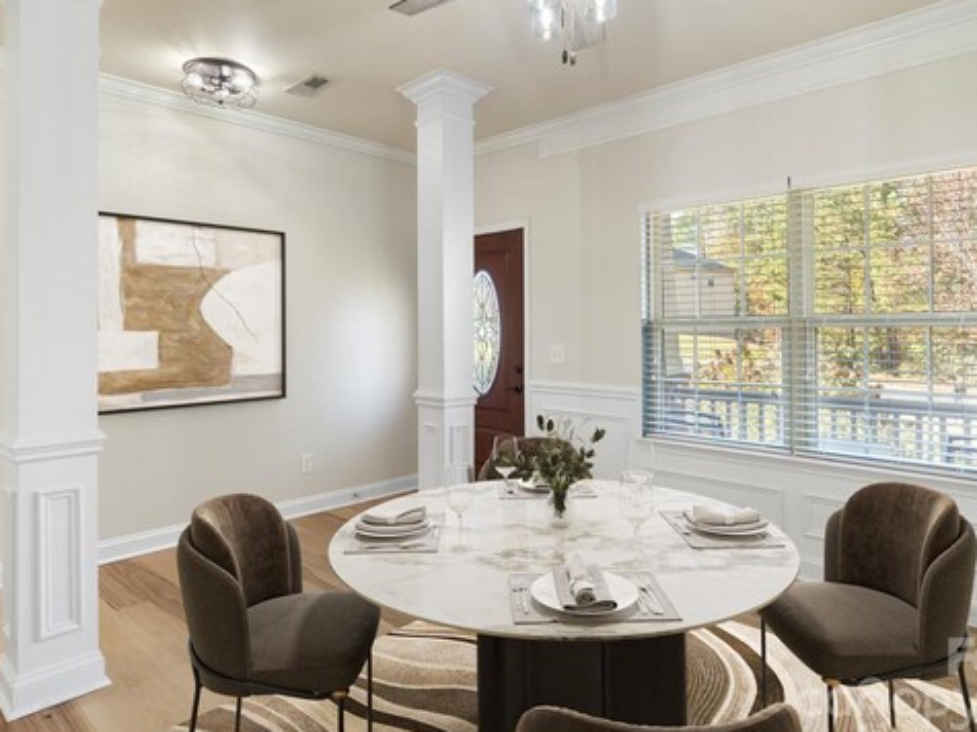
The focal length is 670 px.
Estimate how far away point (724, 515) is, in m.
2.014
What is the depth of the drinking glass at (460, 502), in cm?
202.0
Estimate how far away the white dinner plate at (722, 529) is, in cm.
194.4
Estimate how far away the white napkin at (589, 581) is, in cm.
152.5
